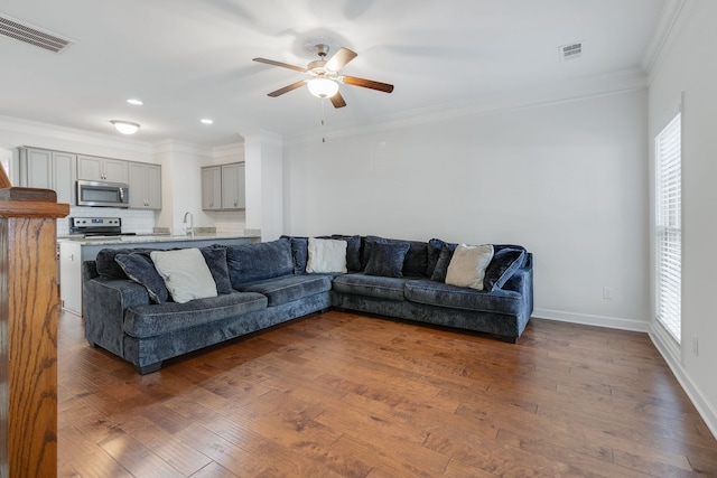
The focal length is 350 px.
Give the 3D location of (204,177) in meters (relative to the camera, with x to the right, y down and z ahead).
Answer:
(-2.99, -1.20, 6.84)

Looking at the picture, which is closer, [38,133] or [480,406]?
[480,406]

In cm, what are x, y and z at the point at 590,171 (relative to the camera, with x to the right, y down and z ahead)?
(249, -72, 378)

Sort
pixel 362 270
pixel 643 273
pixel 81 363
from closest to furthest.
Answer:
pixel 81 363, pixel 643 273, pixel 362 270

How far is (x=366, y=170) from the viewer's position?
531cm

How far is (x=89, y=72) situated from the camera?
3521 millimetres

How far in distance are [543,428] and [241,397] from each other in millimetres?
1829

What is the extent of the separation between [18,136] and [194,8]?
14.7ft

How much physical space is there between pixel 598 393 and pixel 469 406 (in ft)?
3.02

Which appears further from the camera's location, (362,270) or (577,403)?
(362,270)

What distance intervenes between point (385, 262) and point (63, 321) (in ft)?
12.3

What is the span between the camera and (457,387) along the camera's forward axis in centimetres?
243

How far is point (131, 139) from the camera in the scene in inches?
246

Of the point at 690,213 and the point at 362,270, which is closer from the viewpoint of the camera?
the point at 690,213

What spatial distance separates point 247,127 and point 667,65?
16.6 feet

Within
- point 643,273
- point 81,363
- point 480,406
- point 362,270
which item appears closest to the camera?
point 480,406

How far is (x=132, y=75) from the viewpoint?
11.9ft

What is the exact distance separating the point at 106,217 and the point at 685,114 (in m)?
7.53

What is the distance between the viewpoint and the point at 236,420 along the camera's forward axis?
204 centimetres

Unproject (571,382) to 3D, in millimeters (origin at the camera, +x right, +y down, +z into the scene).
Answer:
(1518, 1020, 2506)

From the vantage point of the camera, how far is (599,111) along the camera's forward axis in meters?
3.73

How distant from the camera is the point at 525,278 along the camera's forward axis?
3.62m

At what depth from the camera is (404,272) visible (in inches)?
178
